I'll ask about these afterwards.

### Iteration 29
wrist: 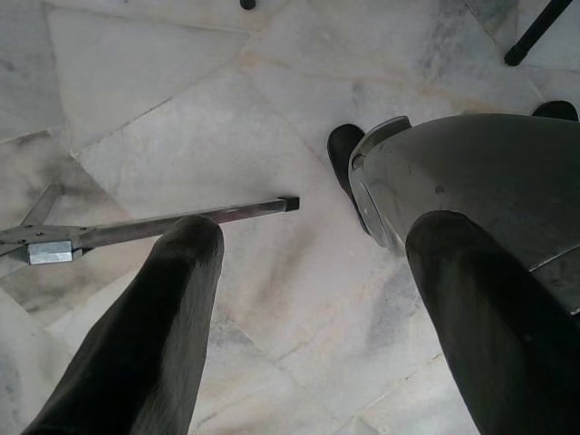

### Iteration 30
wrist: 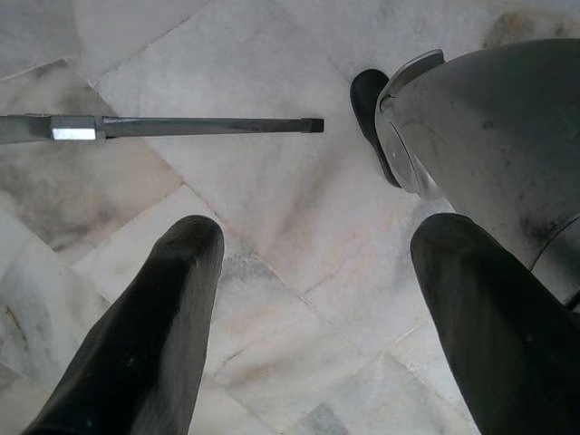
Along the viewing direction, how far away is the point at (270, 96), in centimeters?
58.0

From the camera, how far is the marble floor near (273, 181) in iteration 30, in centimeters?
61.5

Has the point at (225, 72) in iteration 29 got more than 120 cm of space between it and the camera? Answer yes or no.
No.

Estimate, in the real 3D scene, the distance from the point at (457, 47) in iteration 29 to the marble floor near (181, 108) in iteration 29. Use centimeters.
44.4

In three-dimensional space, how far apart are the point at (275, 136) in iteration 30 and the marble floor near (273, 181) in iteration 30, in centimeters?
7.6

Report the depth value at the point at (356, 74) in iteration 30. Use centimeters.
56.0

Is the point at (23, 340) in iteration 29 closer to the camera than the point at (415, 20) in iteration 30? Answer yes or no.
No.

